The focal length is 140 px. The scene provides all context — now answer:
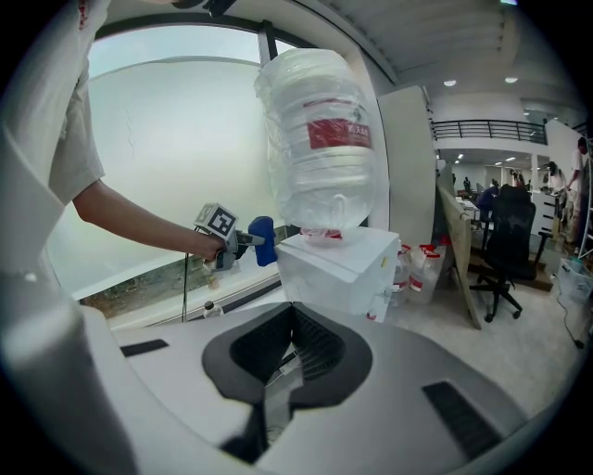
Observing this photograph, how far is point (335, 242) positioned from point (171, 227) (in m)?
0.378

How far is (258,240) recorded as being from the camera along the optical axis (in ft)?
1.320

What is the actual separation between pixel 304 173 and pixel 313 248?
18.5 cm

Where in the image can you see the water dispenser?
(337, 264)

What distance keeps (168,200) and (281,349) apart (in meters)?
0.819

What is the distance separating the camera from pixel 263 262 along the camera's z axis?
428 millimetres

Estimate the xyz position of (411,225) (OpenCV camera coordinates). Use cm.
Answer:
(105.6, -9.2, 106.4)

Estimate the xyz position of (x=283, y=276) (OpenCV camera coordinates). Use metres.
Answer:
(-0.039, 0.132, 0.440)

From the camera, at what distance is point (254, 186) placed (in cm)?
81.0

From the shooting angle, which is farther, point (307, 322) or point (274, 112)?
point (274, 112)

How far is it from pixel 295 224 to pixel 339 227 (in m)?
0.099

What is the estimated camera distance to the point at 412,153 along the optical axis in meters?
0.886

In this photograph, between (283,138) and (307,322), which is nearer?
(307,322)

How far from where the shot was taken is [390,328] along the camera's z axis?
6.2 centimetres

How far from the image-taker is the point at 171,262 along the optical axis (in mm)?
592

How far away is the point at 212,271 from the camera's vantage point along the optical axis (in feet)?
1.046

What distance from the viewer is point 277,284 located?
0.945m
